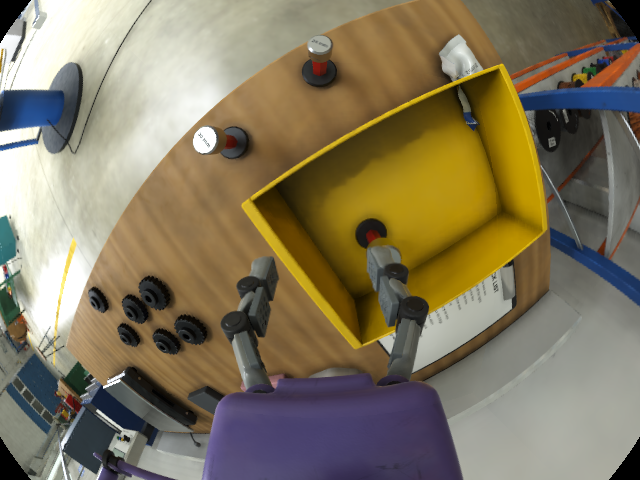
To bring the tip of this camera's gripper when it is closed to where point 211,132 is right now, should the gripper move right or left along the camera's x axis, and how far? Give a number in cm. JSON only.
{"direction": "left", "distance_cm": 10.5}

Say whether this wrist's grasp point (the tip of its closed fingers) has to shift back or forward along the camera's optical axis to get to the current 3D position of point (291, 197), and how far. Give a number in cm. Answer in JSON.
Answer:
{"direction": "forward", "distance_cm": 15.9}

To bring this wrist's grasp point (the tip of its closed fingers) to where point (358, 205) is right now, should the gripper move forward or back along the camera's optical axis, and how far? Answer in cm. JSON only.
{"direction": "forward", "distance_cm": 16.2}

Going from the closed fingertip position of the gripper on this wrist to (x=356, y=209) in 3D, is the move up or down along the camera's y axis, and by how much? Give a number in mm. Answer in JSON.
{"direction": "up", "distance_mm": 59}

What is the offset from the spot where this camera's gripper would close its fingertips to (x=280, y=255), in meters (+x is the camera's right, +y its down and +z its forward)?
(-0.039, -0.004, 0.084)

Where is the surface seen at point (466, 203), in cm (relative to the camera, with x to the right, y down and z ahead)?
(21.8, -5.4, 28.5)

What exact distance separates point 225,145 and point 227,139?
19 millimetres

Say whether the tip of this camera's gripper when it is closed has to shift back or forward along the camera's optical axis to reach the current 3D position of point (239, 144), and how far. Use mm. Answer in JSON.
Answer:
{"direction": "forward", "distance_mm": 129}

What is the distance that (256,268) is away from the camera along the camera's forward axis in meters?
0.123

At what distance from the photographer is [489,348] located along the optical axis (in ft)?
1.305

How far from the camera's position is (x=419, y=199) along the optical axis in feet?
0.938

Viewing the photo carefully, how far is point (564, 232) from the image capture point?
586mm

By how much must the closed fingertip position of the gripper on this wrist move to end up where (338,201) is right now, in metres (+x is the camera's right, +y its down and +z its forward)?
(0.023, -0.069, 0.161)

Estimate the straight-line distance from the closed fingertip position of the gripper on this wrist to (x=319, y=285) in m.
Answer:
0.115

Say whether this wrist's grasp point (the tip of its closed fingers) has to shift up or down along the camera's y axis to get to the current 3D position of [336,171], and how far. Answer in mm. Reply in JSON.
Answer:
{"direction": "up", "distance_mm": 105}

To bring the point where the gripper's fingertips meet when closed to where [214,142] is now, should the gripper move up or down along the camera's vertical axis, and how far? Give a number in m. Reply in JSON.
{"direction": "up", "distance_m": 0.112}

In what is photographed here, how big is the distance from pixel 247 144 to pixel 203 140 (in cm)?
8.2

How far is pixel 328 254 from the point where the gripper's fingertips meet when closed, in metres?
0.190

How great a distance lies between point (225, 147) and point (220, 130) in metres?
0.037

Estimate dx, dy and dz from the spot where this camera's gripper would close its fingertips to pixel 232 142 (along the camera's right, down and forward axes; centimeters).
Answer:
(-10.6, -13.6, 11.1)
